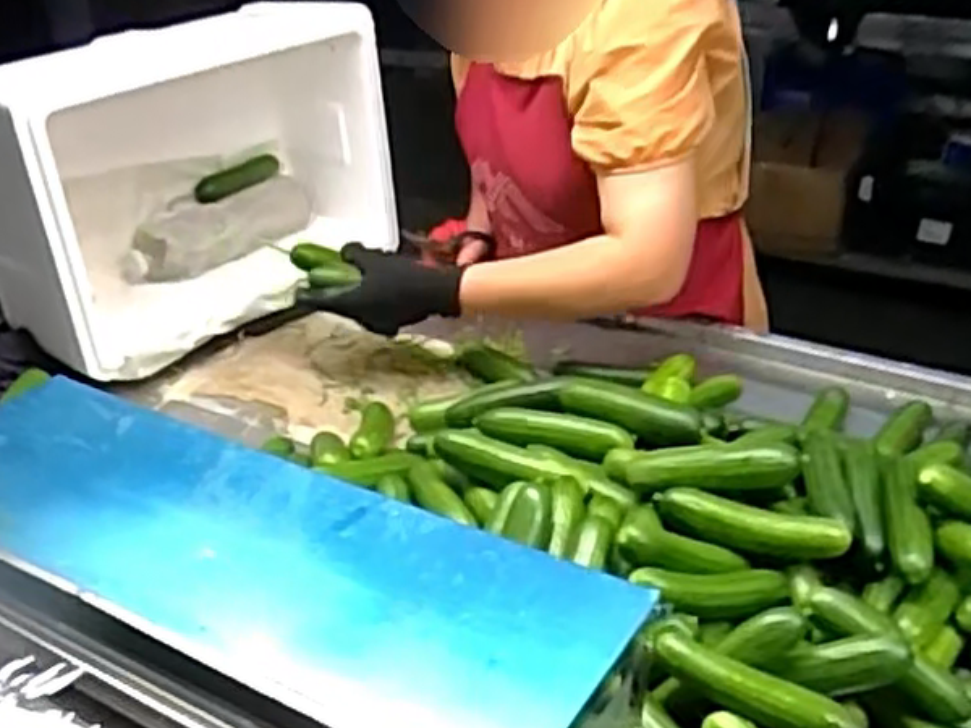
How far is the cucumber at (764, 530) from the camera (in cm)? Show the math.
Endpoints: (656, 505), (850, 548)
Actual span ≈ 13.9 cm
Apparent span = √((850 - 656)² + (548 - 505)²) = 199 px
Focal length ≈ 1070 px
Depth = focal length × actual span / apparent span = 1070 × 13.9 / 199 = 74.7 cm
